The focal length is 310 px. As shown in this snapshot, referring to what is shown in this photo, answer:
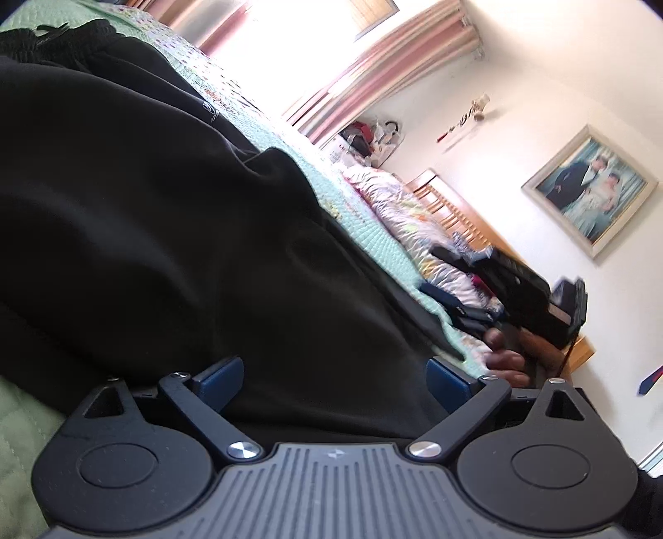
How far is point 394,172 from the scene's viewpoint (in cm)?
252.8

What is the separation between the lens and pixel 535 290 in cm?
21.3

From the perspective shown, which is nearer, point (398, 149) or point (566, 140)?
point (566, 140)

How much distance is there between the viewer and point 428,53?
207.7 centimetres

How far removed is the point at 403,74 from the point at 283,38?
1082mm

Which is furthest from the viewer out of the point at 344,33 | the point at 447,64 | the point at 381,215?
the point at 447,64

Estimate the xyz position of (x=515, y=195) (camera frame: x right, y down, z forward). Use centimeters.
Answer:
(125.2, -64.4, 183.1)

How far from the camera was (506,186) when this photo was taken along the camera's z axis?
1882mm

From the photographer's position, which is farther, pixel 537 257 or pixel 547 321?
pixel 537 257

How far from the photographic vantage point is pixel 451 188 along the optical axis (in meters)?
2.158

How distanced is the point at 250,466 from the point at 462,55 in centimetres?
345.8

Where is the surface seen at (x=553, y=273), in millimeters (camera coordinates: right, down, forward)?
(1345, -92, 1571)

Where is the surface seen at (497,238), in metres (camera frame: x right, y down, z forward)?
(1.000, -0.309, 1.709)

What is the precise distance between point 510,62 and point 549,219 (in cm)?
175.2

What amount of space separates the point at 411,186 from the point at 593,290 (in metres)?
1.481

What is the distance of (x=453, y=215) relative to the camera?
1931 mm

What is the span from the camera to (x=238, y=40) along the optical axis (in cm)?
161.0

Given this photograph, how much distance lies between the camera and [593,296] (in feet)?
4.511

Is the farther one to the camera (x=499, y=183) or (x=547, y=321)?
(x=499, y=183)

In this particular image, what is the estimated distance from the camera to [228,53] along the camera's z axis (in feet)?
5.444

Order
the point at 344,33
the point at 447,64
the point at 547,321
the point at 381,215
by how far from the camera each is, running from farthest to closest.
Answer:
the point at 447,64
the point at 344,33
the point at 381,215
the point at 547,321

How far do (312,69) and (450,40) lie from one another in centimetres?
134.7

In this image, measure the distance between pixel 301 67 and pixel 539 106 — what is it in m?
1.959
